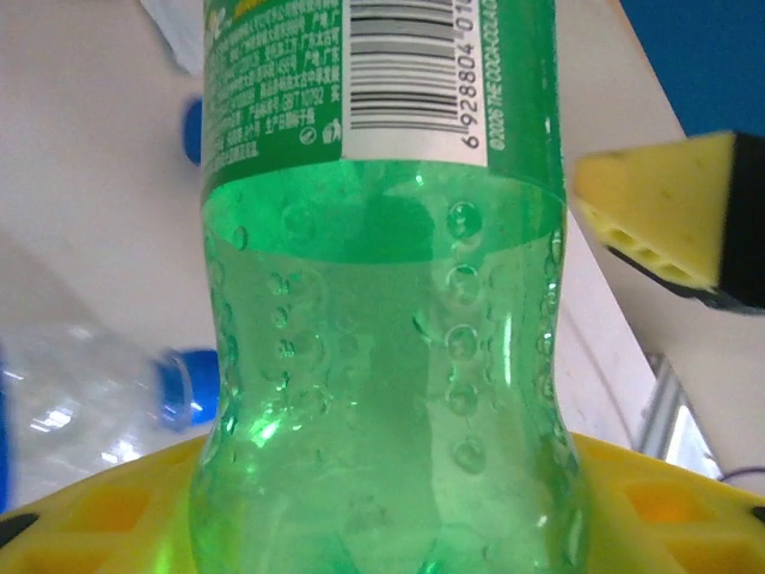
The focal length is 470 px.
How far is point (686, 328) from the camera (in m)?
0.587
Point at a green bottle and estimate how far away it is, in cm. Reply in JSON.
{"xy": [384, 212], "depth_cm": 5.9}
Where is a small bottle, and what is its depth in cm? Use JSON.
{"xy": [91, 405], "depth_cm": 18.3}
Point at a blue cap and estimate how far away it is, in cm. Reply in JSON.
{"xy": [189, 377], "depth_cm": 17.1}
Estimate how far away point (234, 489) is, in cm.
6.0
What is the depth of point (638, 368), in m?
0.540
